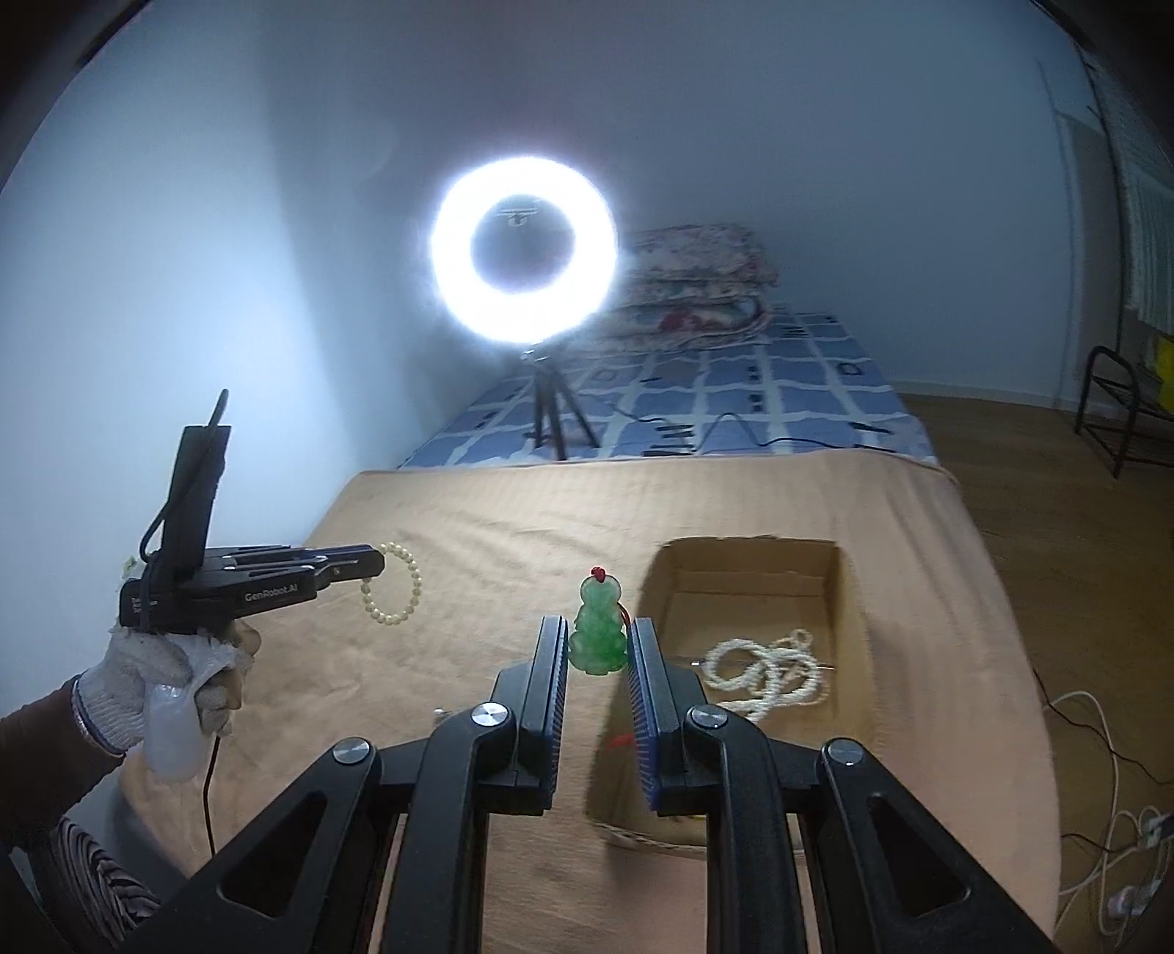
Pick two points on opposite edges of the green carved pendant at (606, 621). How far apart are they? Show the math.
Physical size ≈ 1.5 cm
Edge pixels: (573, 621), (628, 622)
Apparent size = √((628 - 573)² + (622 - 621)²) = 55 px
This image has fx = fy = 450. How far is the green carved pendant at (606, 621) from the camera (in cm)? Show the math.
Depth = focal length × physical size / apparent size = 450 × 1.5 / 55 = 12.3 cm
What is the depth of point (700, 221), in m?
1.292
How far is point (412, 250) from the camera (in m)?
0.871
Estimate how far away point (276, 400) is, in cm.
61.3
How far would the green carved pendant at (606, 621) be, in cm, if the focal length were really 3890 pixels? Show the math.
Depth = focal length × physical size / apparent size = 3890 × 1.5 / 55 = 106.1 cm
